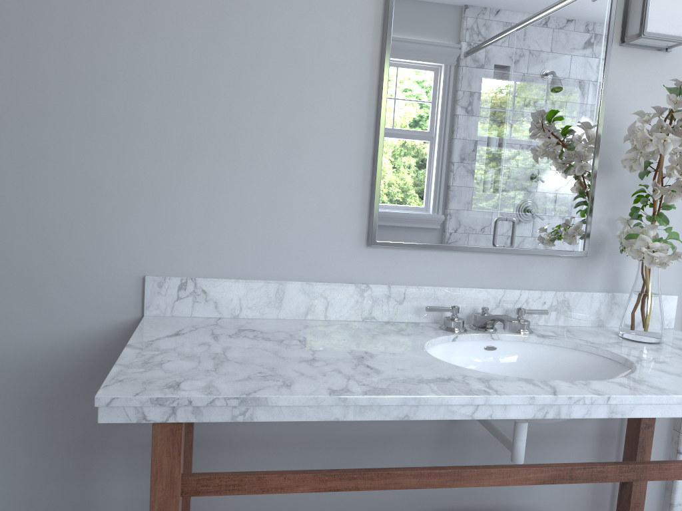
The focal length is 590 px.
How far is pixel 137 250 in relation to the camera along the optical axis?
160cm

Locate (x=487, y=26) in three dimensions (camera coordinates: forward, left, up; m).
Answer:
(1.68, -0.42, 0.65)

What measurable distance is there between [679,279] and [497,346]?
726mm

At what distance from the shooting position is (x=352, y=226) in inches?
67.1

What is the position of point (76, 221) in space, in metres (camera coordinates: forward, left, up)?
(1.56, 0.70, 0.09)

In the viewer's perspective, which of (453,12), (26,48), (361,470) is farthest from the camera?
(453,12)

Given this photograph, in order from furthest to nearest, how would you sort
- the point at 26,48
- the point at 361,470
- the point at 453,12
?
the point at 453,12 → the point at 26,48 → the point at 361,470

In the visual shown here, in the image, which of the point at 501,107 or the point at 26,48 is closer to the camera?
the point at 26,48

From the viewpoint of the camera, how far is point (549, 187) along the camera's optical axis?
1.78 m

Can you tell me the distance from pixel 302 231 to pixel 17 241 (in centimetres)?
75

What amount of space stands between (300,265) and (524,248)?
678 mm

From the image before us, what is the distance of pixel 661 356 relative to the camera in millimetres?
1550

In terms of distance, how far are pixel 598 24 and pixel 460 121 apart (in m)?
0.51

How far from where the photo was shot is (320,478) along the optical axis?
1.15 meters

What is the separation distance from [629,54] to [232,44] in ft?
3.91

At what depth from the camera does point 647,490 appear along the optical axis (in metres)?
2.01

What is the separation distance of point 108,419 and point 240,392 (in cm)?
23

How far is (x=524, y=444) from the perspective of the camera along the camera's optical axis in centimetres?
149

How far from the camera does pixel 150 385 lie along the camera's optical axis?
107cm

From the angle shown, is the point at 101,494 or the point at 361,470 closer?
the point at 361,470

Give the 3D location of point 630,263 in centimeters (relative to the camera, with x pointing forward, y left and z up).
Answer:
(189, -93, -2)

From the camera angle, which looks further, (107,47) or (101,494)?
(101,494)

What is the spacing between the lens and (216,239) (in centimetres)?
163
